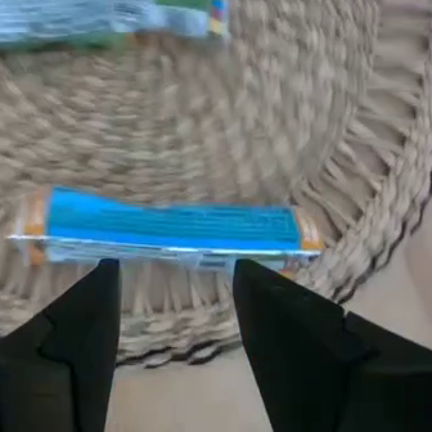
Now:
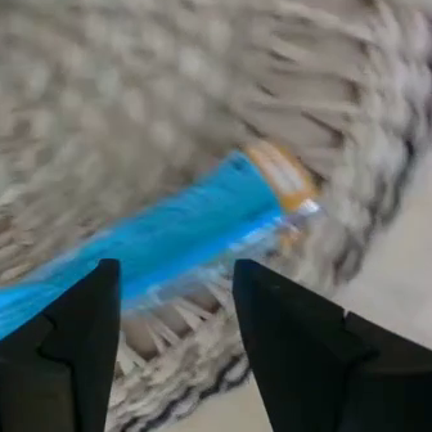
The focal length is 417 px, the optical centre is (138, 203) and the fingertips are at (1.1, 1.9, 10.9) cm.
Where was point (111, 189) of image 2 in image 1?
[196, 187]
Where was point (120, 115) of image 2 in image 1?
[227, 149]
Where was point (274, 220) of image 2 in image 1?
[294, 251]
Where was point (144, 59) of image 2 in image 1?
[260, 128]
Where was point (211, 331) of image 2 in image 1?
[205, 313]
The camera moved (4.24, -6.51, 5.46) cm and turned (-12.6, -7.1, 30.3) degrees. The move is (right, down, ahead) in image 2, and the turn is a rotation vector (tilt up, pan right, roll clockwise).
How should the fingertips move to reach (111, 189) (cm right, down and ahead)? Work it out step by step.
In image 1: (196, 187)
Lens distortion: small
Without the rotation = (196, 187) rotated by (12.6, 7.1, -30.3) degrees = (209, 52)
Parallax in y = 52 − 189 = -137 px
Pixels from centre = 52 − 203 = -151 px
Depth = (focal length × move down − pixels from centre × move ahead) / parallax = (417 × (-6.51) − (-151) × 5.46) / (-137) = (-2714.67 − (-824.46)) / (-137) = -1890.21 / (-137) = 13.8 cm
Right of the camera = (x − centre x) × depth / focal length = (111 − 138) × 13.8 / 417 = -0.9 cm
Down from the camera = (y − centre y) × depth / focal length = (189 − 203) × 13.8 / 417 = -0.5 cm
Offset = (right, down, depth) − fingertips = (-0.9, -0.5, 13.8) − (1.1, 1.9, 10.9) = (-2.0, -2.4, 2.9) cm
Would closing now pinch that exact spot? no
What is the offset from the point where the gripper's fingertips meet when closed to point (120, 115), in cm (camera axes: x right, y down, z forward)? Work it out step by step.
In image 1: (227, 149)
Lens distortion: small
Without the rotation = (227, 149) rotated by (12.6, 7.1, -30.3) degrees = (219, -4)
Parallax in y = -4 − 115 = -119 px
Pixels from centre = -4 − 203 = -207 px
Depth = (focal length × move down − pixels from centre × move ahead) / parallax = (417 × (-6.51) − (-207) × 5.46) / (-119) = (-2714.67 − (-1130.22)) / (-119) = -1584.45 / (-119) = 13.3 cm
Right of the camera = (x − centre x) × depth / focal length = (120 − 138) × 13.3 / 417 = -0.6 cm
Down from the camera = (y − centre y) × depth / focal length = (115 − 203) × 13.3 / 417 = -2.8 cm
Offset = (right, down, depth) − fingertips = (-0.6, -2.8, 13.3) − (1.1, 1.9, 10.9) = (-1.7, -4.7, 2.4) cm
Would closing now pinch that exact spot? no
